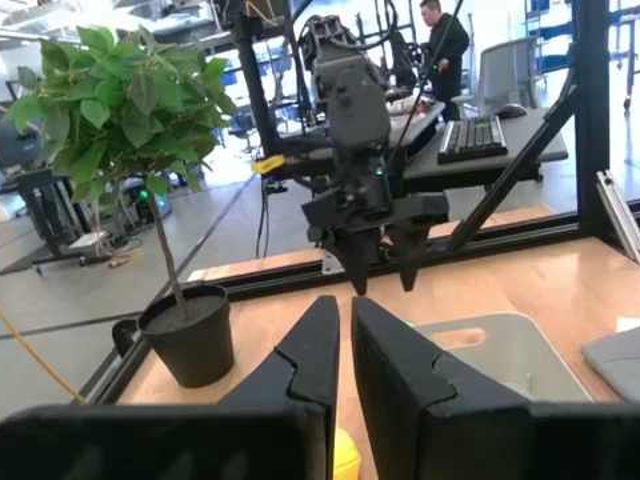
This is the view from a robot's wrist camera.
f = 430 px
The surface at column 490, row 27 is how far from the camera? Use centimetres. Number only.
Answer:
394
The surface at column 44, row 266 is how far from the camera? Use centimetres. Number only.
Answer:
445
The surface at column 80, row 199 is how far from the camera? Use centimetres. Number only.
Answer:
44
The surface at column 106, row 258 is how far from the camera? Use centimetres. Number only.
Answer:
422
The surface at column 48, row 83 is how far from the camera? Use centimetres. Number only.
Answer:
38
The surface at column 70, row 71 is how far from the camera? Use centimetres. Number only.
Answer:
38
